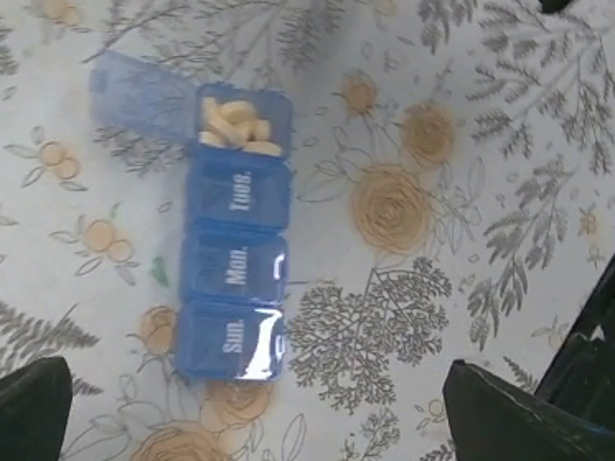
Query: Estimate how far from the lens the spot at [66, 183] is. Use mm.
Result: 248 millimeters
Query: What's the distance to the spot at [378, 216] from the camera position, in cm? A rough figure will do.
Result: 29 centimeters
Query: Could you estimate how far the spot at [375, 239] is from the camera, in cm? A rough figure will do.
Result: 29 centimeters
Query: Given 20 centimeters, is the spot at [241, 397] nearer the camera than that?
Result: Nope
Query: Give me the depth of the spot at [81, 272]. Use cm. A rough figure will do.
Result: 24 centimeters
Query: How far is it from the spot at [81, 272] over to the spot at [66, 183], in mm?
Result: 35 millimeters
